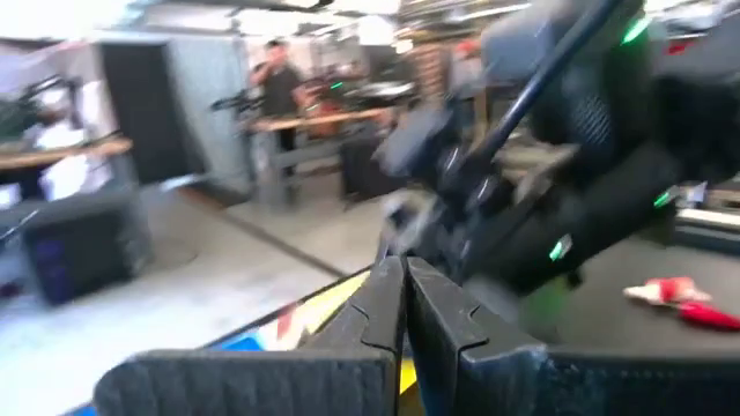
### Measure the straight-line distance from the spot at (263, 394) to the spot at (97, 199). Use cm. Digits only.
276.7

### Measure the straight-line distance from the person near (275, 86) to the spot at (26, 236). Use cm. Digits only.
229.6

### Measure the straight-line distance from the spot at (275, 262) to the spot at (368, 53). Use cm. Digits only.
268.5

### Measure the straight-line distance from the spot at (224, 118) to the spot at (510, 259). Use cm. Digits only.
440.1

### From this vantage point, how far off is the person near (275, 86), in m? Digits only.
3.618

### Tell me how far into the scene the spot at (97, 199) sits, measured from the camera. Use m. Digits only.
2.250

